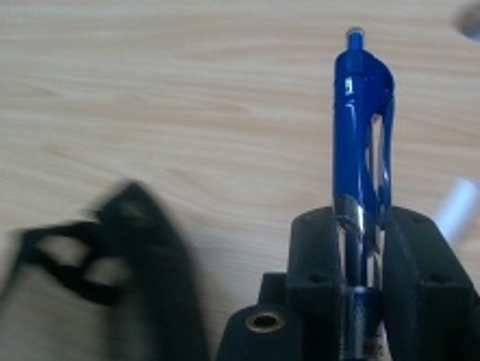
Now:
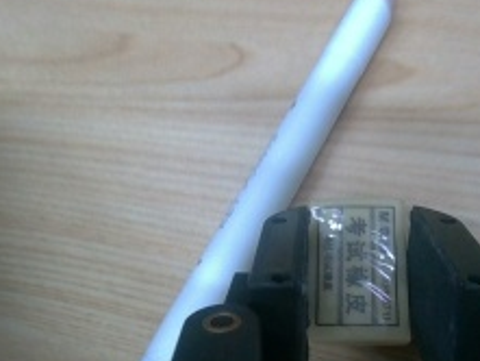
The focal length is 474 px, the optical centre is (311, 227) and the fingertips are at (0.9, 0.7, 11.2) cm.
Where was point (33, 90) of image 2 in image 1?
[253, 223]
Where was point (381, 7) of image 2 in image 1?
[474, 194]
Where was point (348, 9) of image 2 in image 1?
[451, 191]
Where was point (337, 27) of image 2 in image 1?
[444, 201]
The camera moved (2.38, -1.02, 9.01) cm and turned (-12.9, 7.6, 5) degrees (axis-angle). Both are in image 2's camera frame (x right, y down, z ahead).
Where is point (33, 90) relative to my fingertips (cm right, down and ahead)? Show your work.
In image 1: (253, 223)
Lens distortion: small
With the camera's turn undone = (253, 223) rotated by (12.9, -7.6, -5) degrees = (180, 121)
Shift in x = 180 − 33 = 147 px
Pixels from centre = 180 − 311 = -131 px
Depth = (focal length × move right − pixels from centre × move ahead) ÷ shift = (474 × 2.38 − (-131) × 9.01) ÷ 147 = (1128.12 − (-1180.31)) ÷ 147 = 2308.43 ÷ 147 = 15.7 cm
Right of the camera = (x − centre x) × depth ÷ focal length = (33 − 311) × 15.7 ÷ 474 = -9.2 cm
Down from the camera = (y − centre y) × depth ÷ focal length = (90 − 227) × 15.7 ÷ 474 = -4.5 cm
From the fingertips = (right, down, depth) − fingertips = (-9.2, -4.5, 15.7) − (0.9, 0.7, 11.2) = (-10.1, -5.2, 4.5) cm
Would closing now pinch that exact spot? no
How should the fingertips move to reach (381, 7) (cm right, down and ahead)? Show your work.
In image 1: (474, 194)
Lens distortion: small
With the camera's turn undone = (474, 194) rotated by (12.9, -7.6, -5) degrees = (404, 75)
Shift in y = 75 − 7 = 68 px
Pixels from centre = 75 − 227 = -152 px
Depth = (focal length × move down − pixels from centre × move ahead) ÷ shift = (474 × (-1.02) − (-152) × 9.01) ÷ 68 = (-483.48 − (-1369.52)) ÷ 68 = 886.04 ÷ 68 = 13.0 cm
Right of the camera = (x − centre x) × depth ÷ focal length = (381 − 311) × 13.0 ÷ 474 = 1.9 cm
Down from the camera = (y − centre y) × depth ÷ focal length = (7 − 227) × 13.0 ÷ 474 = -6.0 cm
From the fingertips = (right, down, depth) − fingertips = (1.9, -6.0, 13.0) − (0.9, 0.7, 11.2) = (1.0, -6.7, 1.8) cm
Would closing now pinch that exact spot? no
